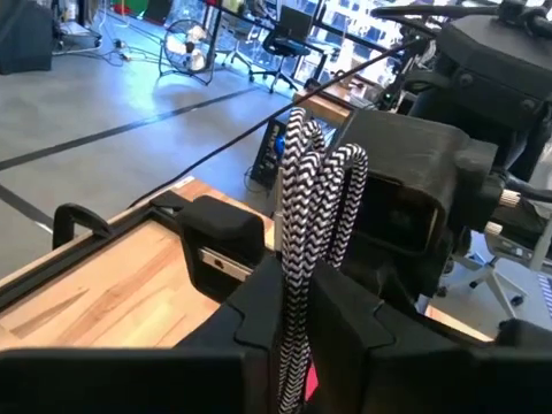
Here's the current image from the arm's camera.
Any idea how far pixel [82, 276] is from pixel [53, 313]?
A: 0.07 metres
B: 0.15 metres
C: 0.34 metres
A

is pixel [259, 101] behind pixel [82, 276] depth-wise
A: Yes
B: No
A

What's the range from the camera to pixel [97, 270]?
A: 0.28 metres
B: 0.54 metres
B

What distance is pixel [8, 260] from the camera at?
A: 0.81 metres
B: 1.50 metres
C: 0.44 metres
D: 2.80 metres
B

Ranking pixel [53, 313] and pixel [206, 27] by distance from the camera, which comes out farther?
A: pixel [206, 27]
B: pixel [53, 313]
A

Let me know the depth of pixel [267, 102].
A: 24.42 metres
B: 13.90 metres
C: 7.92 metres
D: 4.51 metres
D

